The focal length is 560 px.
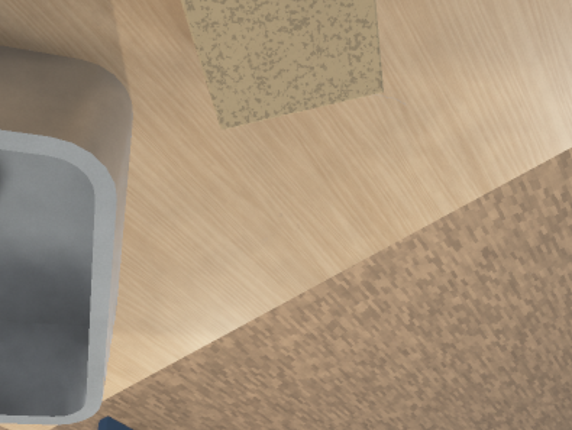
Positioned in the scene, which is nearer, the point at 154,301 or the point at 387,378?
the point at 154,301

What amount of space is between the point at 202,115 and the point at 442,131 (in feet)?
0.399

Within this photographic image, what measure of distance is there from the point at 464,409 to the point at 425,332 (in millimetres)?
565

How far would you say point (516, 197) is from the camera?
1.563 meters

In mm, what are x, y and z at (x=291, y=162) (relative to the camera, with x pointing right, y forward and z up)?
(3, 288, 27)

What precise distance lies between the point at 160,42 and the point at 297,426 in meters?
2.140

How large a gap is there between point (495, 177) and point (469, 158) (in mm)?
22

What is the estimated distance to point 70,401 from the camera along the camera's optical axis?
0.299m

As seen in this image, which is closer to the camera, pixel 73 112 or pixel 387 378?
pixel 73 112

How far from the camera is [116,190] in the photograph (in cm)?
21.0

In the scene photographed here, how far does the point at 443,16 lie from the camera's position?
0.249m

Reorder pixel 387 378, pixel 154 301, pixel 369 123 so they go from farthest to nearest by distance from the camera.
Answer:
pixel 387 378, pixel 154 301, pixel 369 123

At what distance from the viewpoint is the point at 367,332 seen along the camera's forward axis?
1.861 metres

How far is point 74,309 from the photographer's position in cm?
33.1

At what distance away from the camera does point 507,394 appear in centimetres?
220.7

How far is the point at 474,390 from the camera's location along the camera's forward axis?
7.085 ft

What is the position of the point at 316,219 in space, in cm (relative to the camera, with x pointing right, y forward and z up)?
(1.7, 31.3, -0.2)
